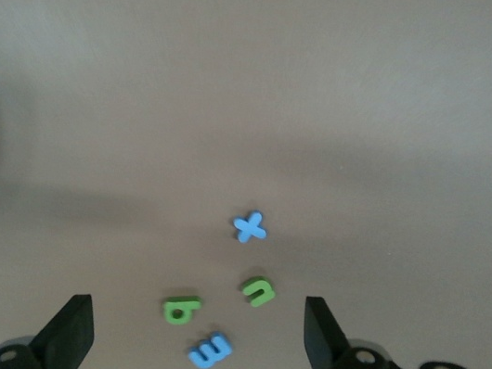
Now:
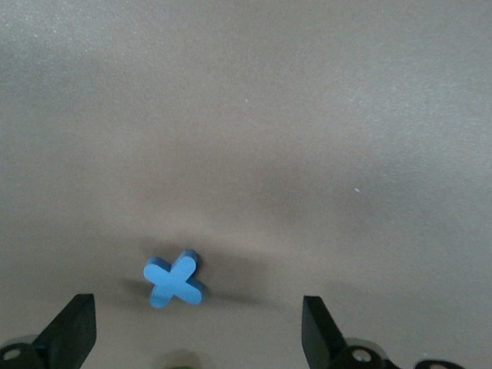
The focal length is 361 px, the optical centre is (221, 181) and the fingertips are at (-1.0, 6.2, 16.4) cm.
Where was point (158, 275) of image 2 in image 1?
[242, 225]
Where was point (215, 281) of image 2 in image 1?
[271, 225]
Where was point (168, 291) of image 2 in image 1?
[248, 233]
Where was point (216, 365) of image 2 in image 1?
[276, 273]
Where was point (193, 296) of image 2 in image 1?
[261, 234]
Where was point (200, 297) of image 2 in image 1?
[265, 234]
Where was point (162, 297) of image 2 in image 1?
[245, 236]
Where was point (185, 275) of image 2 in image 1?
[256, 223]
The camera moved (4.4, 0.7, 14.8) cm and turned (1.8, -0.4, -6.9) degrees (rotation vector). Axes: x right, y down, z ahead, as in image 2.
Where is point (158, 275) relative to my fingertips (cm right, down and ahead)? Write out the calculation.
In image 1: (242, 225)
Lens distortion: small
Corrected for the turn = (242, 225) rotated by (-1.8, 0.4, 6.9) degrees = (238, 239)
Disparity in x = 238 − 158 = 80 px
Pixels from centre = 238 − 221 = 17 px
Depth = (focal length × move right − pixels from centre × move ahead) / disparity = (361 × 4.4 − 17 × 14.8) / 80 = (1588.4 − 251.6) / 80 = 1336.8 / 80 = 16.7 cm
Right of the camera = (x − centre x) × depth / focal length = (158 − 221) × 16.7 / 361 = -2.9 cm
Down from the camera = (y − centre y) × depth / focal length = (275 − 181) × 16.7 / 361 = 4.3 cm
Offset = (right, down, depth) − fingertips = (-2.9, 4.3, 16.7) − (-1.0, 6.2, 16.4) = (-1.9, -1.9, 0.3) cm
Between the fingers? maybe
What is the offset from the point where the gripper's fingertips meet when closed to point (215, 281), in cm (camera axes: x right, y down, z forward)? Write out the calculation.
In image 1: (271, 225)
Lens distortion: small
Corrected for the turn = (271, 225) rotated by (-1.8, 0.4, 6.9) degrees = (267, 242)
Disparity in x = 267 − 215 = 52 px
Pixels from centre = 267 − 221 = 46 px
Depth = (focal length × move right − pixels from centre × move ahead) / disparity = (361 × 4.4 − 46 × 14.8) / 52 = (1588.4 − 680.8) / 52 = 907.6 / 52 = 17.5 cm
Right of the camera = (x − centre x) × depth / focal length = (215 − 221) × 17.5 / 361 = -0.3 cm
Down from the camera = (y − centre y) × depth / focal length = (281 − 181) × 17.5 / 361 = 4.8 cm
Offset = (right, down, depth) − fingertips = (-0.3, 4.8, 17.5) − (-1.0, 6.2, 16.4) = (0.7, -1.4, 1.1) cm
Between the fingers? maybe
